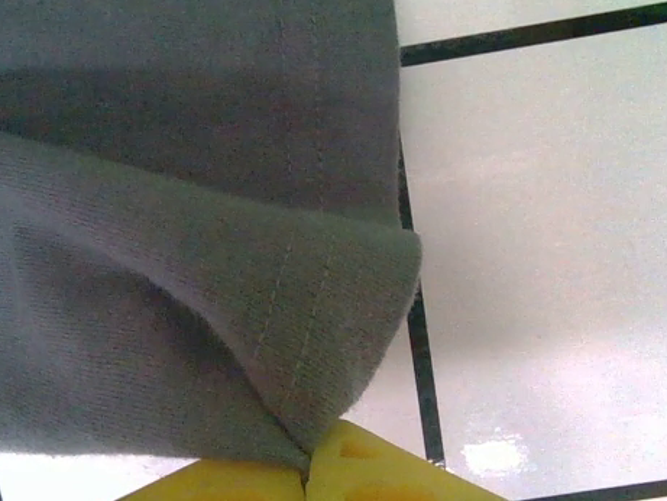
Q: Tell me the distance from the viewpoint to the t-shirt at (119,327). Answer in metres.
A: Roughly 0.10 m.
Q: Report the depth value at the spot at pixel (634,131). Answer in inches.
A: Around 5 in.
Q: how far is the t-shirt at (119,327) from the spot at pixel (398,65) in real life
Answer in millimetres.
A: About 73 mm, straight-line.
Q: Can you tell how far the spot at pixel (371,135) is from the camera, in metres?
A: Roughly 0.11 m from the viewpoint.
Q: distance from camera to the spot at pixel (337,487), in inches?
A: Maybe 3 in.
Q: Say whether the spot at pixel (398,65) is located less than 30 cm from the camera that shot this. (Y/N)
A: Y.
